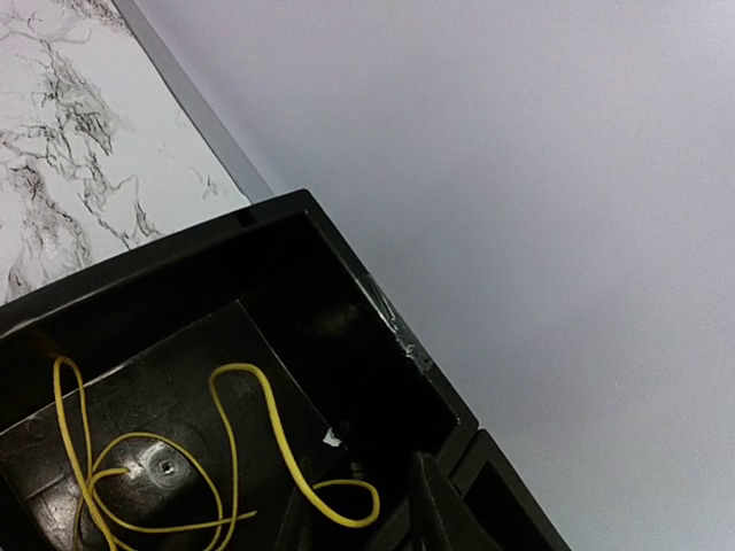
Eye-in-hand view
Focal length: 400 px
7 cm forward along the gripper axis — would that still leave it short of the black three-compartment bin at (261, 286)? yes
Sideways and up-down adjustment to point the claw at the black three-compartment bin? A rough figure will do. left 5 cm, up 0 cm
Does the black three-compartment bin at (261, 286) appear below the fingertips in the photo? no
